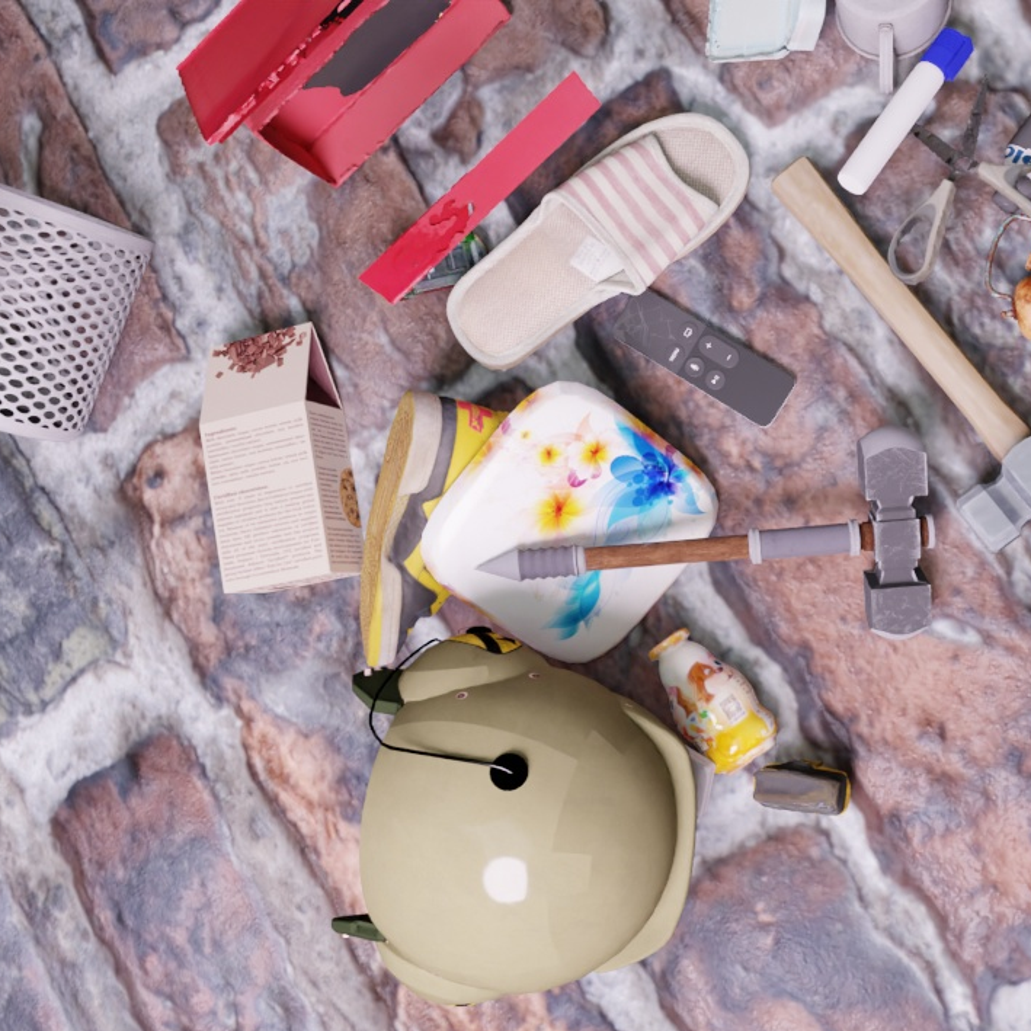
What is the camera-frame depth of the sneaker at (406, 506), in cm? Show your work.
Edges: (455, 398), (369, 667)
Physical span parallel to the image plane ≈ 21.9 cm
Span in the image = √((455 − 369)² + (667 − 398)²) = 282 px
Focal length ≈ 1330 px
Distance = focal length × physical span ÷ span in the image = 1330 × 21.9 ÷ 282 = 103.3 cm
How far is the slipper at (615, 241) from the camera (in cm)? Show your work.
Edges: (461, 346), (732, 132)
Physical span parallel to the image plane ≈ 26.3 cm
Span in the image = √((732 − 461)² + (346 − 132)²) = 345 px
Distance = focal length × physical span ÷ span in the image = 1330 × 26.3 ÷ 345 = 101.4 cm
